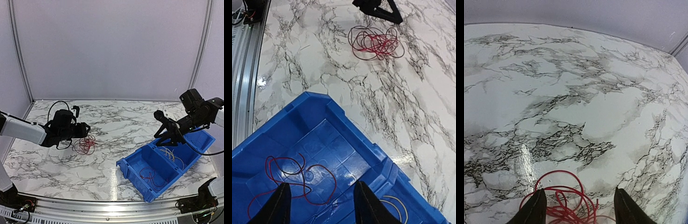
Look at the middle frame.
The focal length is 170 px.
(1) How far does the TCP still need to travel forward to reach the level of the blue bin at (315, 111) (cm)? Tell me briefly.
Solution: 17.4 centimeters forward.
(2) How far sideways must you move the gripper to be aligned with the blue bin at (315, 111) (cm)? Tell me briefly.
Solution: For the blue bin at (315, 111): 0.9 centimeters to the left.
